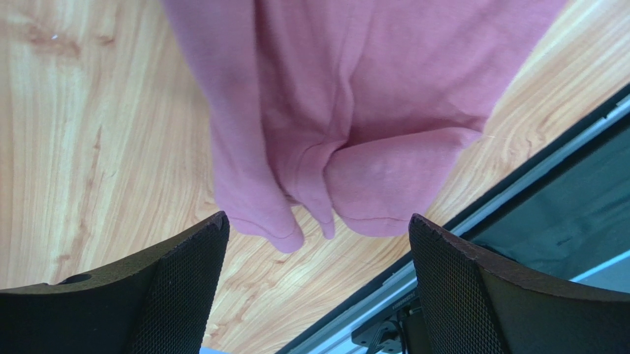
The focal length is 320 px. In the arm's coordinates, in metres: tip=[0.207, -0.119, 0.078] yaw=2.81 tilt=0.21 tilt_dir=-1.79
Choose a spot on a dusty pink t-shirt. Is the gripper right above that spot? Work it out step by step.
Dusty pink t-shirt: at (353, 85)
Going straight down, the gripper lands at: (319, 181)
Error right in the picture ≈ 0.018 m
Error up in the picture ≈ 0.037 m
Picture right, in the arm's axes = (cos(yaw), sin(yaw)) = (cos(2.81), sin(2.81)) = (-0.946, 0.326)
Picture up, in the arm's axes = (-sin(yaw), cos(yaw)) = (-0.326, -0.946)
Move = error right * picture right + error up * picture up = 0.018 * (-0.946, 0.326) + 0.037 * (-0.326, -0.946) = (-0.029, -0.029) m
New position = tip + move = (0.207, -0.119) + (-0.029, -0.029) = (0.178, -0.148) m
Length of the move = sqrt((-0.029)^2 + (-0.029)^2) = 0.041 m
Lined up (within 0.02 m)? 0.041 >= 0.02, so no
